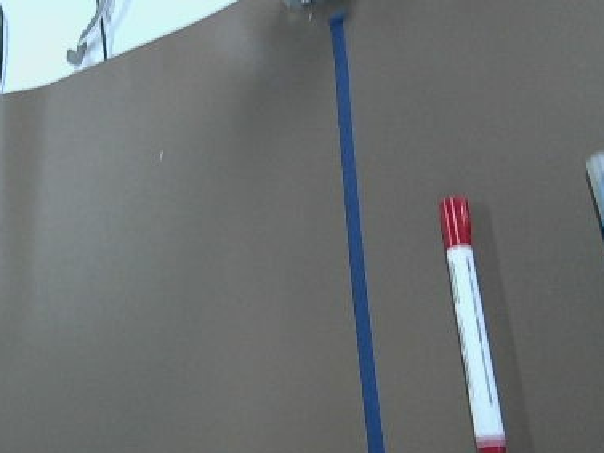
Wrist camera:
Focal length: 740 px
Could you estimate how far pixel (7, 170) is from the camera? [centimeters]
about 68.3 cm

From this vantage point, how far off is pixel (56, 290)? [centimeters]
about 60.3 cm

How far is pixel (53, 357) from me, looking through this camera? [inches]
about 22.8 in

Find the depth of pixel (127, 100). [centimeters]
about 64.2 cm

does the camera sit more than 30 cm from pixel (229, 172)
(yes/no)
yes

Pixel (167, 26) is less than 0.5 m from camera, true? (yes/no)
no

